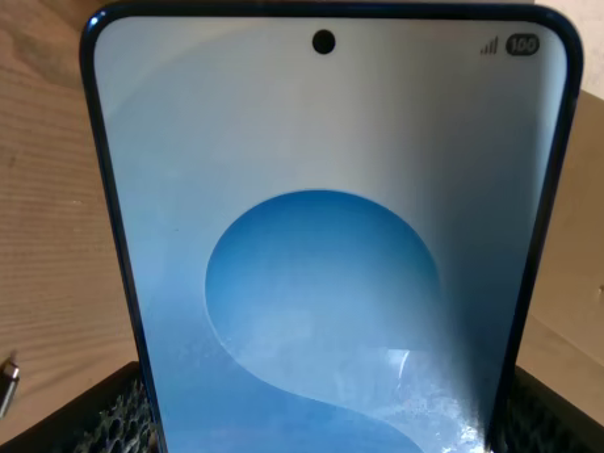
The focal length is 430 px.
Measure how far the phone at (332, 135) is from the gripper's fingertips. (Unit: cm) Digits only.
5.6

